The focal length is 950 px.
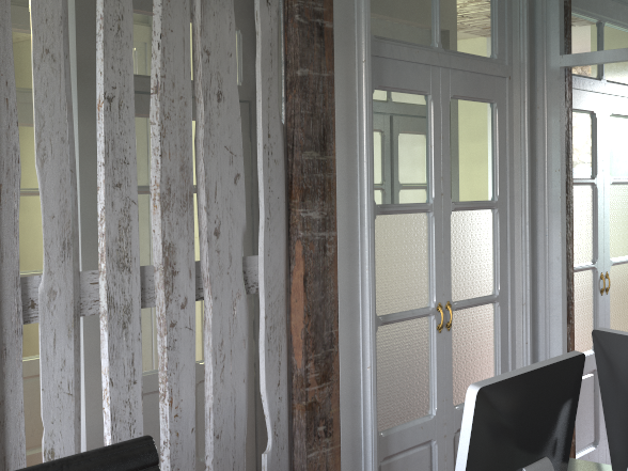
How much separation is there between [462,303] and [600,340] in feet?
4.71

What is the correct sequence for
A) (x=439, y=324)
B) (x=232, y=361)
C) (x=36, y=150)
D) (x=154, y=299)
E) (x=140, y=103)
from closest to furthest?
(x=36, y=150) → (x=154, y=299) → (x=232, y=361) → (x=439, y=324) → (x=140, y=103)

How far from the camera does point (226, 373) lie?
9.51ft

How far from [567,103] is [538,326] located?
104 cm

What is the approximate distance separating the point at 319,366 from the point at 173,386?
59 centimetres

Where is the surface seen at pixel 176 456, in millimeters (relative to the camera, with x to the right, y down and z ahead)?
(-394, 636, 2754)

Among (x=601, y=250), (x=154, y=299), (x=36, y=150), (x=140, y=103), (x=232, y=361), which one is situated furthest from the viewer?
(x=601, y=250)

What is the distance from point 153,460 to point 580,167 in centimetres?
317

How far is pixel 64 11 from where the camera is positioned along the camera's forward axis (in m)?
2.45

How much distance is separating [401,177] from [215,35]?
105 centimetres

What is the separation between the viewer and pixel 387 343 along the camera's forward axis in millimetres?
3540

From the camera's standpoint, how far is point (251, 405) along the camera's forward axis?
16.8ft

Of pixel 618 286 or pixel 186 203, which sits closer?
pixel 186 203

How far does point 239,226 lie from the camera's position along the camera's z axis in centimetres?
293

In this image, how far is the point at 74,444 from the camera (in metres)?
2.49

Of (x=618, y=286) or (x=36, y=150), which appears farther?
(x=618, y=286)

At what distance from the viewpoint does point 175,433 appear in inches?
108

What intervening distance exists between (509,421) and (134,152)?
1.29 meters

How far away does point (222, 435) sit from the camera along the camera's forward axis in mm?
2892

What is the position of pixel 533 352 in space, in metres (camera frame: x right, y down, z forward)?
(1.00, 0.54, 4.28)

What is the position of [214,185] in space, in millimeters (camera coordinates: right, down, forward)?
(-298, -150, 2843)

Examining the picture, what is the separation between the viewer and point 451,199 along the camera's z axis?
385 cm

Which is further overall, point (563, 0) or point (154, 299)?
point (563, 0)
